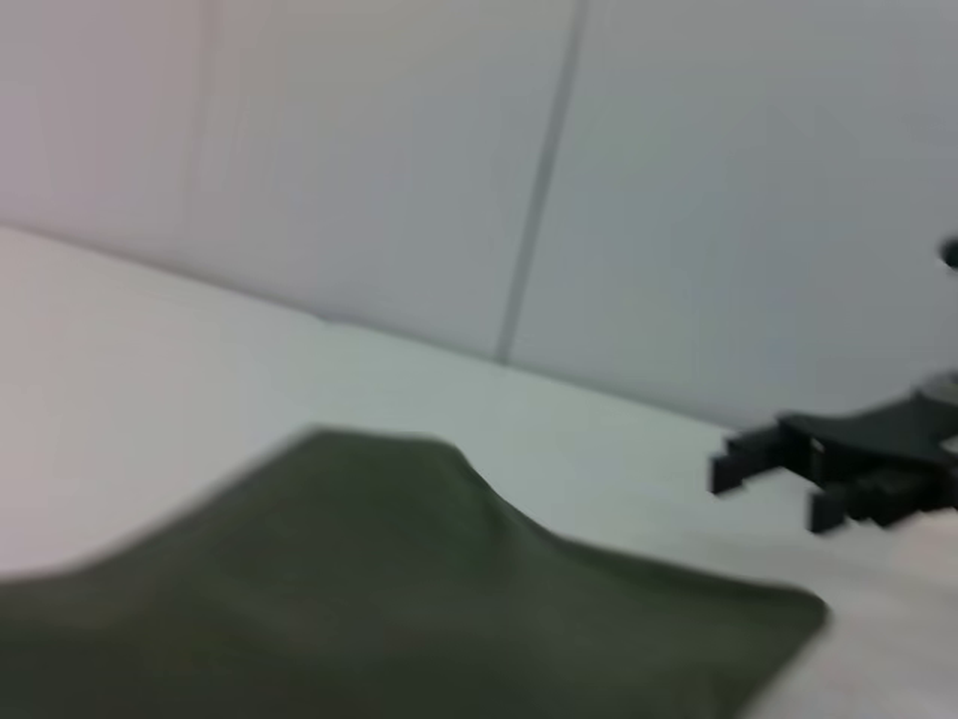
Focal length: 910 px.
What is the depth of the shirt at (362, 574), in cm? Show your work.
Physical size ≈ 31.8 cm
Edges: (51, 574), (711, 574)
Size in the image = 711 − 51 = 660 px
Depth = focal length × physical size / size in the image = 910 × 31.8 / 660 = 43.8 cm
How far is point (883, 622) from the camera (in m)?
0.478
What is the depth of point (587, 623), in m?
0.413
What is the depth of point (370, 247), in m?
0.908
